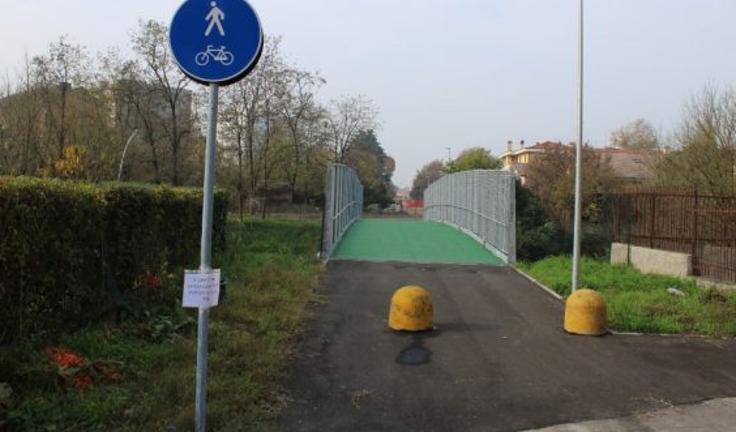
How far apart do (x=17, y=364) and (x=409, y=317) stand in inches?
181

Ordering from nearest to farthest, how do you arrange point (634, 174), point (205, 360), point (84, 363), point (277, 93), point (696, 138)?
1. point (205, 360)
2. point (84, 363)
3. point (696, 138)
4. point (277, 93)
5. point (634, 174)

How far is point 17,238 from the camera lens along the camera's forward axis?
211 inches

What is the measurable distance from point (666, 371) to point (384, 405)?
127 inches

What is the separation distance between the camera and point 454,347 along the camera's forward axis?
25.2 feet

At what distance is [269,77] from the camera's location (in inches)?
1217

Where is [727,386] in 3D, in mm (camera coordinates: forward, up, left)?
(6482, -1621, -3408)

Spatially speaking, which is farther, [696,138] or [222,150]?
[222,150]

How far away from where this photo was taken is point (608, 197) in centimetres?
2707

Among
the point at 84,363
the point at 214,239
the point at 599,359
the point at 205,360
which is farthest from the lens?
the point at 214,239

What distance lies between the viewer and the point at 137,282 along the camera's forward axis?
817cm

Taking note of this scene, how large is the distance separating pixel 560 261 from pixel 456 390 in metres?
11.3

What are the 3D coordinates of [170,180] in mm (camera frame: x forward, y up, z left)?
(33374, 1753, 9840)

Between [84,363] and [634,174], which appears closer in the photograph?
[84,363]

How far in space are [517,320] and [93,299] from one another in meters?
5.50

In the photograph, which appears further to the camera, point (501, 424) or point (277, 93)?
point (277, 93)

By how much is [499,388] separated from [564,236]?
20.4 meters

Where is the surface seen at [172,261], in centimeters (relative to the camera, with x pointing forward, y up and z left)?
(1015, -69, 295)

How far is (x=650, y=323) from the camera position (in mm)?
8977

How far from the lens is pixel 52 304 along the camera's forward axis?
6.10 m

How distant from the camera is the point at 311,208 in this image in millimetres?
46810

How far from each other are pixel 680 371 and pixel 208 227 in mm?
5186

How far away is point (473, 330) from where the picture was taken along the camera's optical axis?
859 cm
